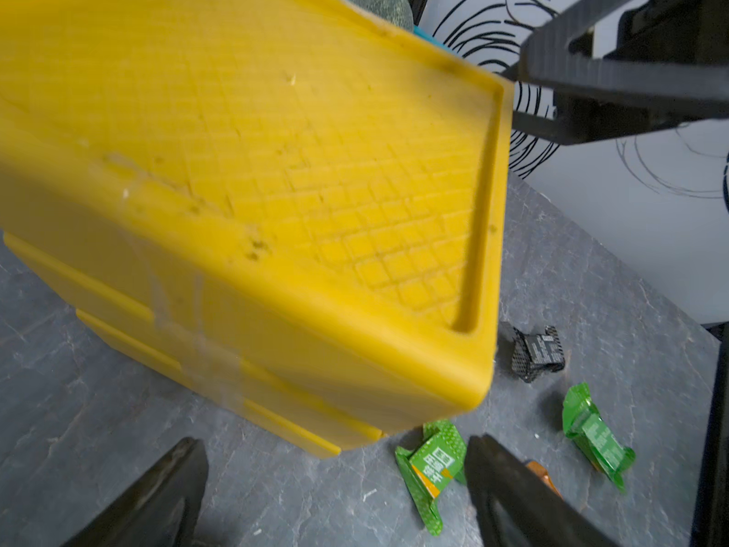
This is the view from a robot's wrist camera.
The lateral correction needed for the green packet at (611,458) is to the right.
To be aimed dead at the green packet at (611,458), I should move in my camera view down.
